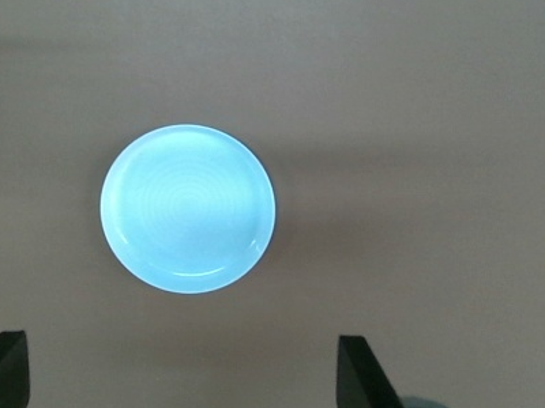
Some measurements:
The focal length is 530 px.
**How far sideways must you move the gripper to be aligned with the plate at (x=187, y=195) in cm? Positive means right.**
-2.4

**gripper pushed 90 centimetres where it points... still short of the plate at (x=187, y=195)?**
nope

